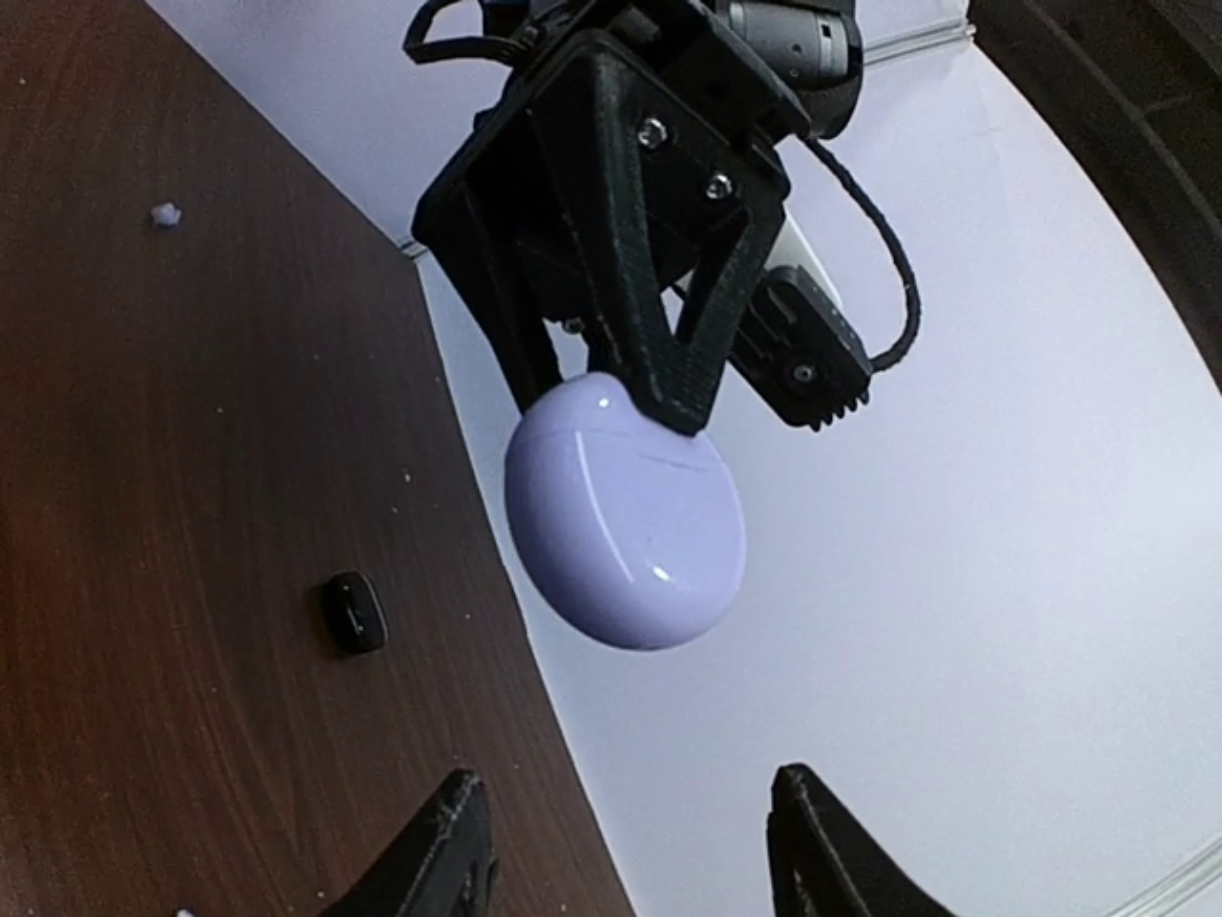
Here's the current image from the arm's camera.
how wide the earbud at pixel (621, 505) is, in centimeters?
Roughly 4.3 cm.
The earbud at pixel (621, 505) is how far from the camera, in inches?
Roughly 3.7 in.
